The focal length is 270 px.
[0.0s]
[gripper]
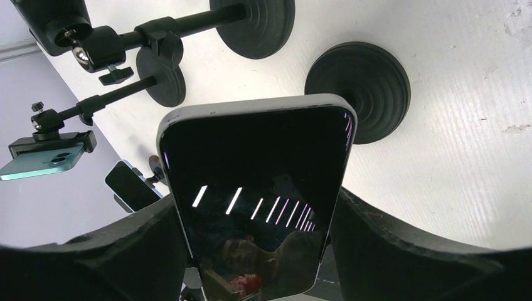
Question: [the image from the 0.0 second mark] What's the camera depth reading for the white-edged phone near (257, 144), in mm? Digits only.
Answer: 93

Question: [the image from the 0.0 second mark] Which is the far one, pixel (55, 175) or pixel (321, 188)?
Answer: pixel (55, 175)

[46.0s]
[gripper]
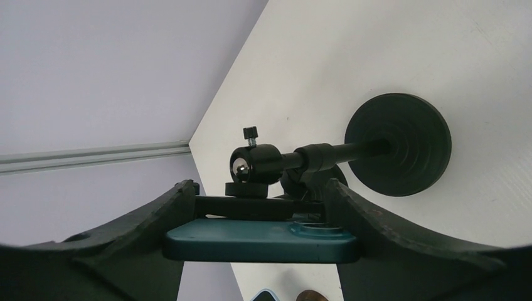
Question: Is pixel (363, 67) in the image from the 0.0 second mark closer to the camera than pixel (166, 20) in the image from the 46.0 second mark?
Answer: Yes

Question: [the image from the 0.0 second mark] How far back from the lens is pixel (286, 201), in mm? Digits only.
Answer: 111

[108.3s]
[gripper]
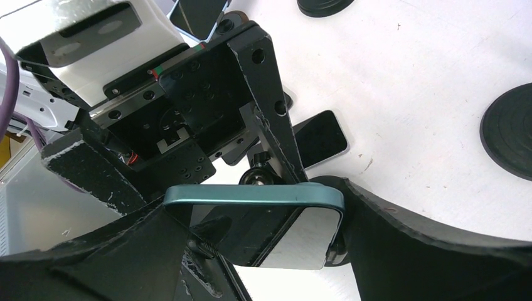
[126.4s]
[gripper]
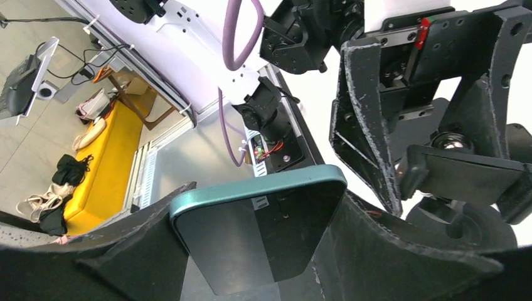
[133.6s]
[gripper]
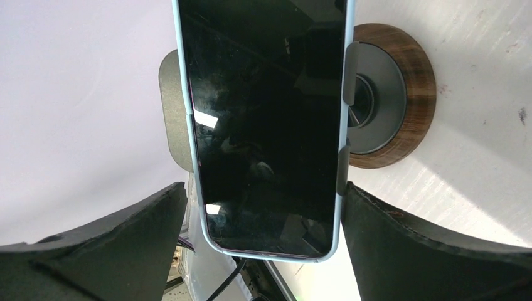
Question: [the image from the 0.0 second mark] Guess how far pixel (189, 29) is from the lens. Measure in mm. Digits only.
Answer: 242

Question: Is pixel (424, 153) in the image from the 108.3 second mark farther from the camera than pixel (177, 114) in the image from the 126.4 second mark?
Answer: No

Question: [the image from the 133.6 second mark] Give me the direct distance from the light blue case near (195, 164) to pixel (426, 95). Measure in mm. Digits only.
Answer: 129

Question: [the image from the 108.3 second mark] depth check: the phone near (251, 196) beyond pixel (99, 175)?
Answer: No

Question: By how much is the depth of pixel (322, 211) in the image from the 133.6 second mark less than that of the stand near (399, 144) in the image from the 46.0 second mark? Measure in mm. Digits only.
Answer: 147

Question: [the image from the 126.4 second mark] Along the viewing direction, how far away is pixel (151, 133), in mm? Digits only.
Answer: 2625

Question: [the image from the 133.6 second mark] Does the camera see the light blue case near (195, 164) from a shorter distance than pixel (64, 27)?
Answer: Yes

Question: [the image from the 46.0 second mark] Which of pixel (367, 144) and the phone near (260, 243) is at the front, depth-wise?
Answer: phone near (260, 243)

